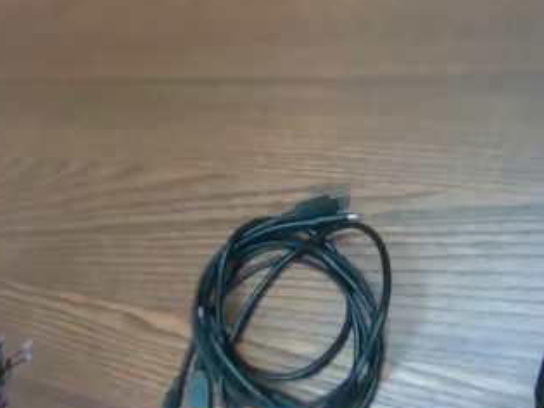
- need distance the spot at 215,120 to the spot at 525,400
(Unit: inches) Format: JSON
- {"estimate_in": 12.5}
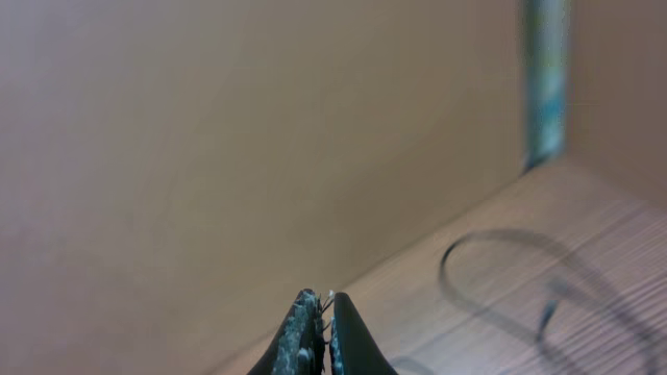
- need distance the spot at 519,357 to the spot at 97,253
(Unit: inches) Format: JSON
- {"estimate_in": 23.6}
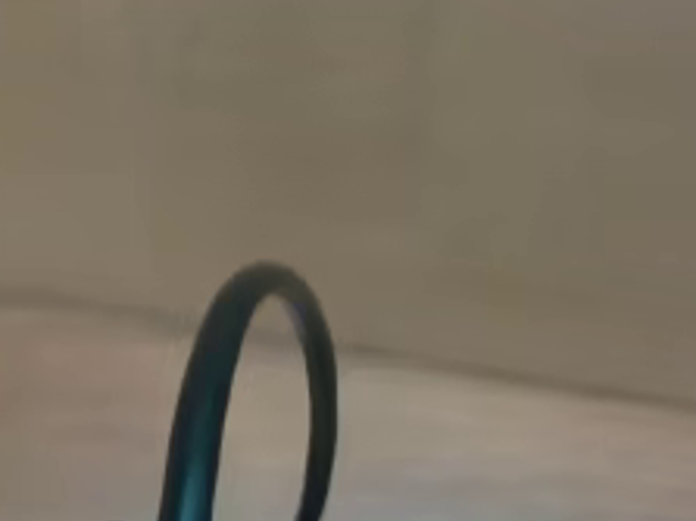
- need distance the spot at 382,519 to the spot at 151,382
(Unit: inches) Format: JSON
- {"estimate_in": 6.0}
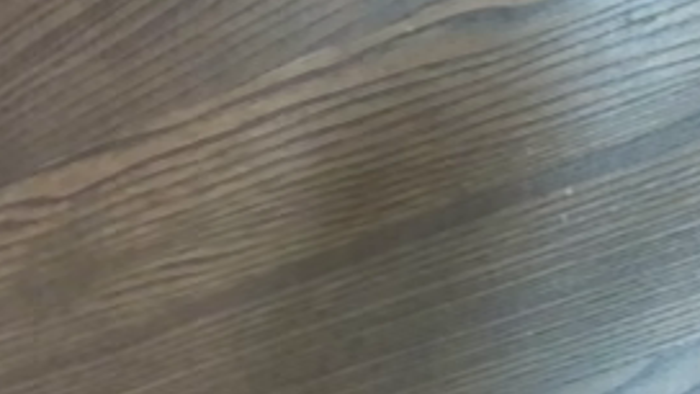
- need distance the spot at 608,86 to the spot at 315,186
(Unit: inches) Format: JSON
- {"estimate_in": 4.9}
